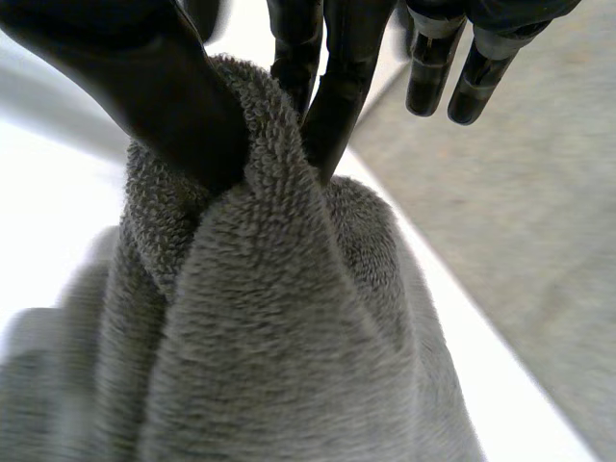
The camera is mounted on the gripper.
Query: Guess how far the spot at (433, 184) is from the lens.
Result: 30.9 inches.
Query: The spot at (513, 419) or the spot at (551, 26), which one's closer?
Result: The spot at (513, 419).
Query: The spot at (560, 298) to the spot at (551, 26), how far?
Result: 19.4 inches.
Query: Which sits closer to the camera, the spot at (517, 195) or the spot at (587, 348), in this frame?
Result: The spot at (587, 348).
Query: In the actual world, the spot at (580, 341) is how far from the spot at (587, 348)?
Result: 0.5 inches.
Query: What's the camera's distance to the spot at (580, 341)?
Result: 21.7 inches.
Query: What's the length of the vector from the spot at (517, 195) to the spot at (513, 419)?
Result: 15.2 inches.
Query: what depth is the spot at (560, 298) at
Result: 22.9 inches.
